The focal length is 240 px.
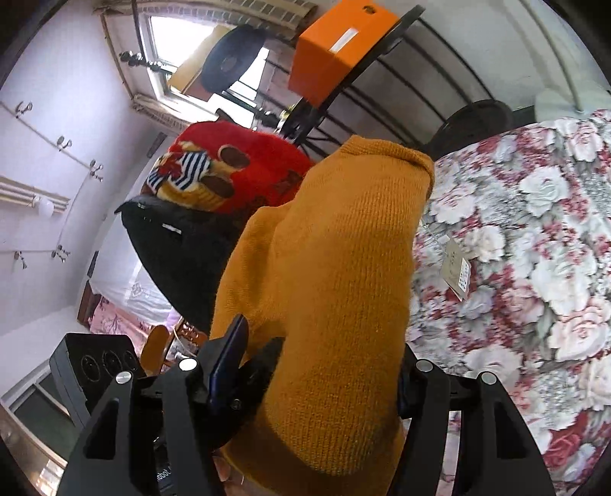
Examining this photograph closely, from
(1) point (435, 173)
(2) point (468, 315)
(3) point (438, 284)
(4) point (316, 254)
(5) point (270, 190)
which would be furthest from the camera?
(5) point (270, 190)

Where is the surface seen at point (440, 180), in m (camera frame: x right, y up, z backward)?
(0.288, 0.171, -0.431)

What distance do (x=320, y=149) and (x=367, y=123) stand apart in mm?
269

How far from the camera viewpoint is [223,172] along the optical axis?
615 millimetres

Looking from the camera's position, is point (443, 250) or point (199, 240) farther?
point (199, 240)

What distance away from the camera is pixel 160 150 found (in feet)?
6.76

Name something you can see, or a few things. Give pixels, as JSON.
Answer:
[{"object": "floral bed", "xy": [535, 237]}]

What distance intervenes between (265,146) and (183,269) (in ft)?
1.48

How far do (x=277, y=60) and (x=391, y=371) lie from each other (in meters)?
2.47

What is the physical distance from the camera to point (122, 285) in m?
1.86

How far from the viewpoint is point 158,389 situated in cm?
6.3

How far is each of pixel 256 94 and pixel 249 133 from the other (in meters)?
1.36

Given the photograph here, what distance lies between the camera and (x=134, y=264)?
75.29 inches

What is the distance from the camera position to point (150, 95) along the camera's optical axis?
147.1cm

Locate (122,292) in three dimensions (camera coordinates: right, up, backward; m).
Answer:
(-1.902, -0.341, -1.851)

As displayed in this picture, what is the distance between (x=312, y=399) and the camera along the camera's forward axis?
0.07 meters

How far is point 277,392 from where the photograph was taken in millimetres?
78

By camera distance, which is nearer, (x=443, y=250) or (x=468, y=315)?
(x=468, y=315)
